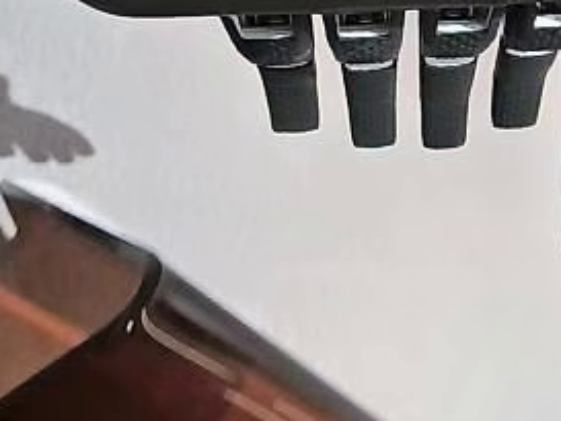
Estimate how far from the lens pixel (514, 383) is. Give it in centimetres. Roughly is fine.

Somewhere near 109 centimetres.

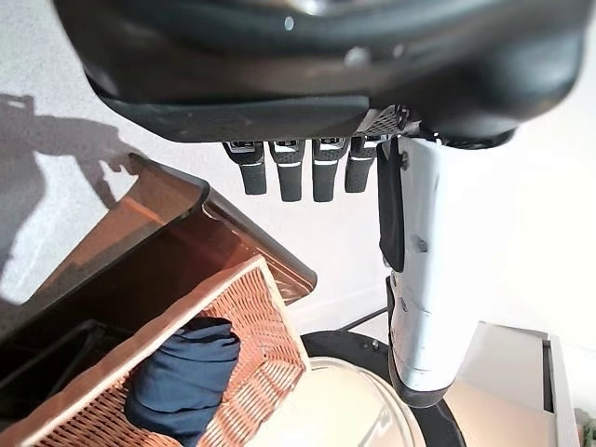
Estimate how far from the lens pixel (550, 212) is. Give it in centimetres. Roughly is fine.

Somewhere near 104 centimetres.

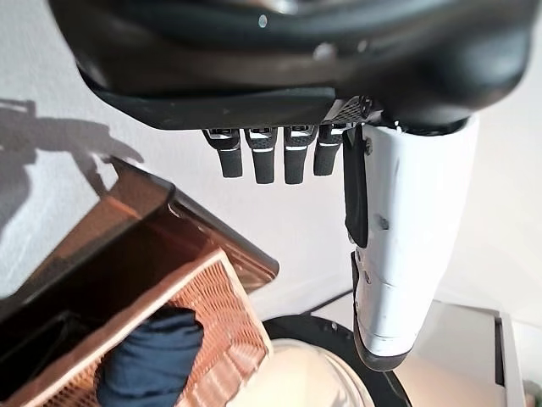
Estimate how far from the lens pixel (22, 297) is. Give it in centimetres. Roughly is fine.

Somewhere near 47 centimetres.

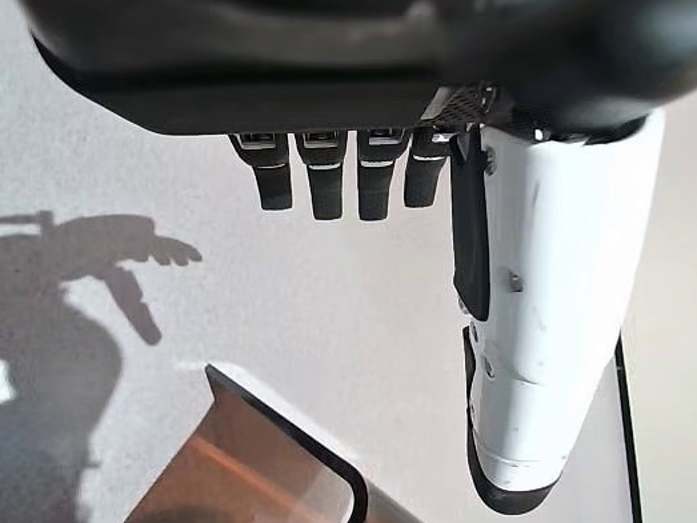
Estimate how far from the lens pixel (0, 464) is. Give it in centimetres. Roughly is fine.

Somewhere near 39 centimetres.

